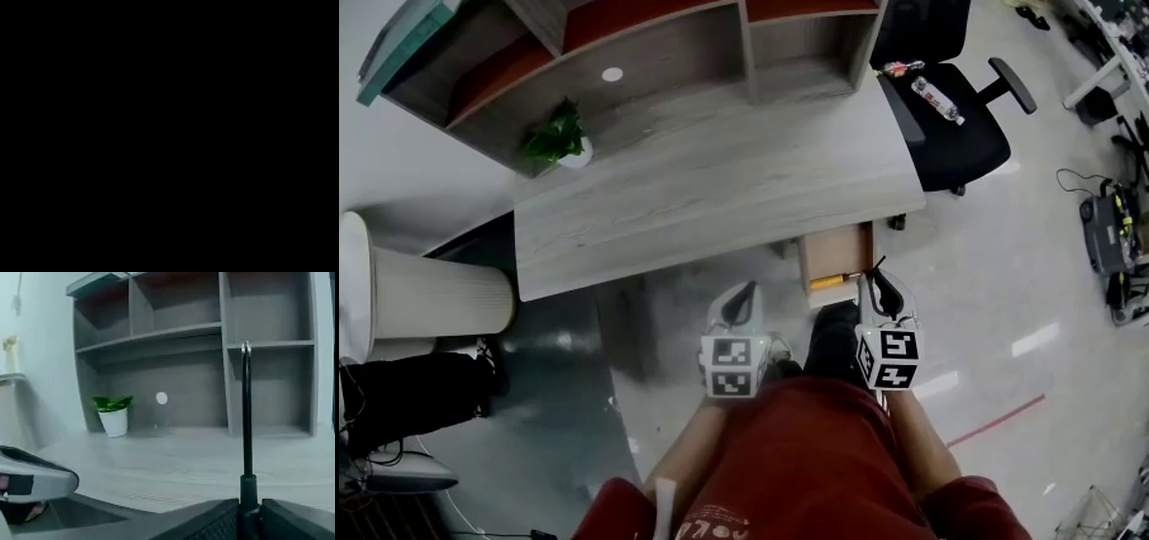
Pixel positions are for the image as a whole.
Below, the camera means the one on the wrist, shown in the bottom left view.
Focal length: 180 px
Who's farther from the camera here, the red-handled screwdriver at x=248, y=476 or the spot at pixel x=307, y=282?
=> The spot at pixel x=307, y=282
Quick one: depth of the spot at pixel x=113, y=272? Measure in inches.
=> 22.8 in
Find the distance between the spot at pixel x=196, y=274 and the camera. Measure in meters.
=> 0.560 m
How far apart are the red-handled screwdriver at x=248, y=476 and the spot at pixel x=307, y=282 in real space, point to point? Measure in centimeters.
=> 58.5 cm
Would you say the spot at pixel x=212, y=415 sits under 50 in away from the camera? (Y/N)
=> Y
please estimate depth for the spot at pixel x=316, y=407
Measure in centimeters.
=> 39.7 cm
